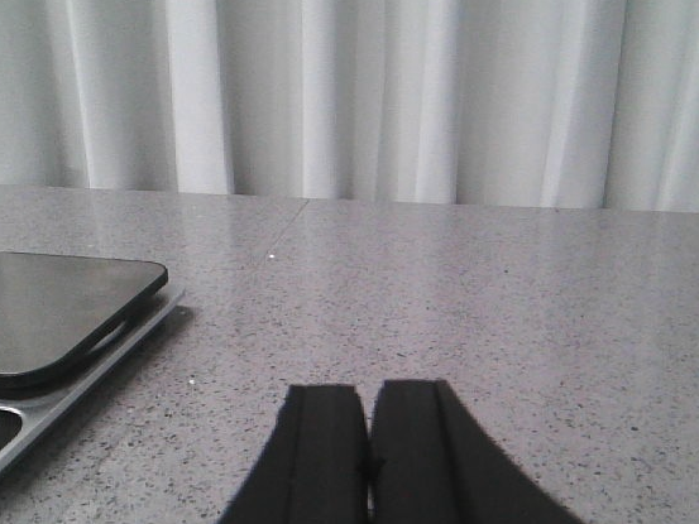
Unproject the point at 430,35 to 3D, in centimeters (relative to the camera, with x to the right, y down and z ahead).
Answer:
(8.4, -23.4, 64.6)

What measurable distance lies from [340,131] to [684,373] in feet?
1.490

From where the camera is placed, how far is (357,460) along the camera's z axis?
0.082 metres

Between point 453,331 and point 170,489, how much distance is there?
7.99 inches

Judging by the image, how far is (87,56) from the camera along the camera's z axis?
0.691 meters

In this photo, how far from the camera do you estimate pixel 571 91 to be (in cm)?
64.7

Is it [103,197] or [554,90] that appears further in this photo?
[103,197]

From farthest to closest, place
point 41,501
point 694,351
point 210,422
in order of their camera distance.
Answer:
point 694,351, point 210,422, point 41,501

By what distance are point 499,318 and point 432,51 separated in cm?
35.0

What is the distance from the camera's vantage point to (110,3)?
68.4 cm

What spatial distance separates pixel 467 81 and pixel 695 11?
0.228m

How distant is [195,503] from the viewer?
25.0 cm

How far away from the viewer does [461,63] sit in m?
0.659

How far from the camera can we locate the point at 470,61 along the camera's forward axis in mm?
663

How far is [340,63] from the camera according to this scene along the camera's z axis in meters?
0.674

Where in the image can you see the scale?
(41,320)

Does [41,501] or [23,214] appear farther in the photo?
[23,214]

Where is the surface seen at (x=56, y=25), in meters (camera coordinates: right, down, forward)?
(-0.332, -0.268, 0.714)
